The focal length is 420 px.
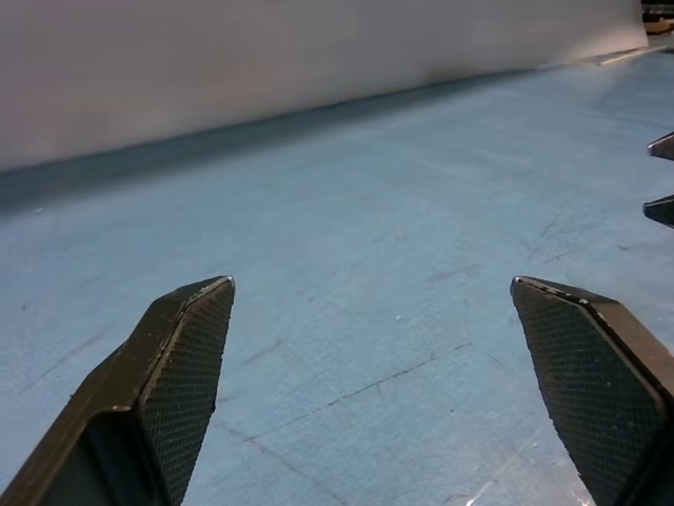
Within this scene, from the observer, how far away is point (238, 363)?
20.4 centimetres

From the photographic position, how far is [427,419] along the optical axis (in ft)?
0.569

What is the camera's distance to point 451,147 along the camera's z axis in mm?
442

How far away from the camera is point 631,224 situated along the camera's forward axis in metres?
0.294

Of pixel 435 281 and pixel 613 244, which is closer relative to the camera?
pixel 435 281

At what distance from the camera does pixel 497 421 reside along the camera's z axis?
0.171 meters

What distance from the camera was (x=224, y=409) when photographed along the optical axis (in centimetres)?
18.2

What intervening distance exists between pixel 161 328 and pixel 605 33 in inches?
41.60

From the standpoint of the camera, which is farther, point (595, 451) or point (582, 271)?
point (582, 271)

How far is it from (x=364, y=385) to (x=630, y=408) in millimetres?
134

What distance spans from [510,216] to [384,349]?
0.555 feet

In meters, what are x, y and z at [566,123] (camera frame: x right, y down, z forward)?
(0.275, -0.160, 0.491)

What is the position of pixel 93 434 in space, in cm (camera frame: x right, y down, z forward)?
(-3.4, 2.5, 5.8)

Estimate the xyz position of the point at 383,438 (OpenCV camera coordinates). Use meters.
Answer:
(0.019, 0.073, 0.167)

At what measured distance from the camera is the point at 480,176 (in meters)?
0.377

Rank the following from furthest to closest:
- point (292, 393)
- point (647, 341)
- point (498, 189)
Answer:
point (498, 189)
point (292, 393)
point (647, 341)

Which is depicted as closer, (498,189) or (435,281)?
(435,281)

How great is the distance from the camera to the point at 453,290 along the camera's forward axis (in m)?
0.244

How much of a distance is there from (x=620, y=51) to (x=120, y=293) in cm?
106.3

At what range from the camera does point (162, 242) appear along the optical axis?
1.003ft

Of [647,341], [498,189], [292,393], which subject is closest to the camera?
[647,341]

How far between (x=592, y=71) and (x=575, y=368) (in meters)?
0.885
